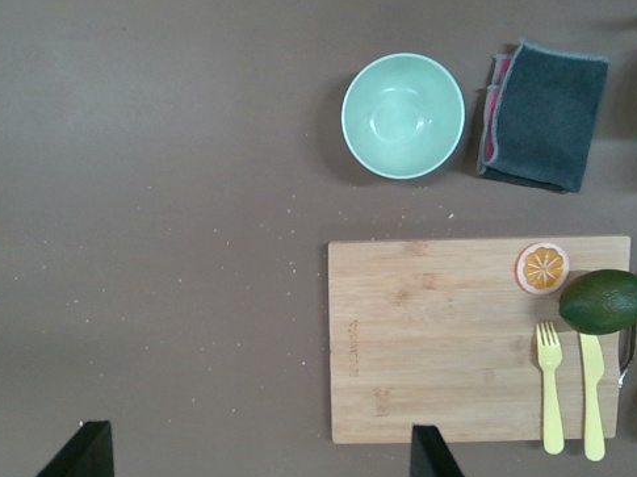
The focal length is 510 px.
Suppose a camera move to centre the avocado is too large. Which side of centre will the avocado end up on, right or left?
left
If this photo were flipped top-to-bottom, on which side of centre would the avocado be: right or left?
right
